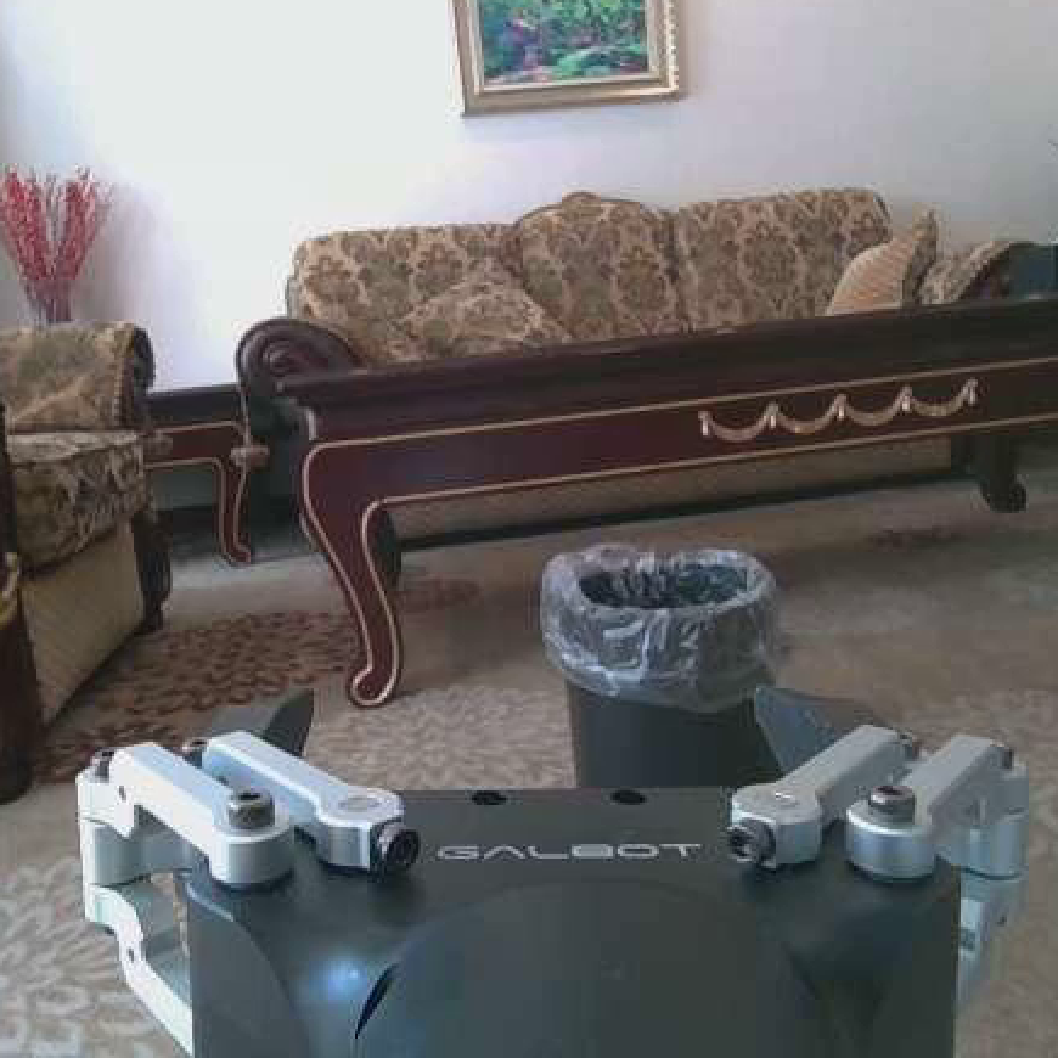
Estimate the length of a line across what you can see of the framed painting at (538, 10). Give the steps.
Real span ≈ 81.2 cm
Opposite edges: (452, 17), (678, 1)
Apparent span = √((678 - 452)² + (17 - 1)²) = 227 px
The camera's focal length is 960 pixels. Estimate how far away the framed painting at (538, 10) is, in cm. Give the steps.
Distance from the camera = focal length × real span / apparent span = 960 × 81.2 / 227 = 343.4 cm
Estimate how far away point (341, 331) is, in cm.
262.7
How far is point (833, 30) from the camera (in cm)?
350.9
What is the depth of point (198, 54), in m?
3.295
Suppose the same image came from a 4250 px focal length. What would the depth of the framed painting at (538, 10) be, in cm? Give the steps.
Distance from the camera = focal length × real span / apparent span = 4250 × 81.2 / 227 = 1520.3 cm
